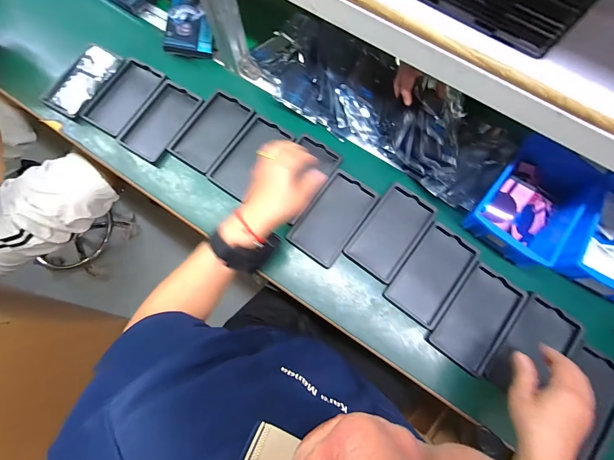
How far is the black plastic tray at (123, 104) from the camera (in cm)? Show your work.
Edges: (149, 67), (98, 128)
Physical size ≈ 15.8 cm
Size in the image = sqrt((149 - 98)^2 + (128 - 67)^2) = 80 px
Focal length ≈ 300 px
Depth = focal length * physical size / size in the image = 300 * 15.8 / 80 = 59.2 cm
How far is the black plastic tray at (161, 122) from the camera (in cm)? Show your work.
Edges: (185, 89), (135, 154)
Physical size ≈ 15.9 cm
Size in the image = sqrt((185 - 135)^2 + (154 - 89)^2) = 82 px
Depth = focal length * physical size / size in the image = 300 * 15.9 / 82 = 58.2 cm
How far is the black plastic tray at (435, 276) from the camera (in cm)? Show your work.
Edges: (460, 237), (407, 315)
Physical size ≈ 15.8 cm
Size in the image = sqrt((460 - 407)^2 + (315 - 237)^2) = 94 px
Depth = focal length * physical size / size in the image = 300 * 15.8 / 94 = 50.4 cm
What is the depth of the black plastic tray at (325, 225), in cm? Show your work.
Edges: (359, 181), (306, 254)
Physical size ≈ 15.9 cm
Size in the image = sqrt((359 - 306)^2 + (254 - 181)^2) = 90 px
Depth = focal length * physical size / size in the image = 300 * 15.9 / 90 = 53.0 cm
